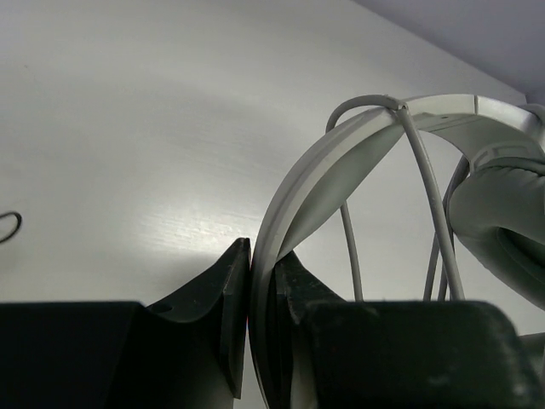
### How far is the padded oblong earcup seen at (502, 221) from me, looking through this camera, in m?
0.153 m

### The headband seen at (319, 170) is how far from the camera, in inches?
4.5 in

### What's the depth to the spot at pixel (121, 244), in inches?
10.4 in

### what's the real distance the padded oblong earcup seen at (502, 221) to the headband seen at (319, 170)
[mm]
100 mm

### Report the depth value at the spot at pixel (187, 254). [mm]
286 mm

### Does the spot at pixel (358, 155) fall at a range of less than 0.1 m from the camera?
no

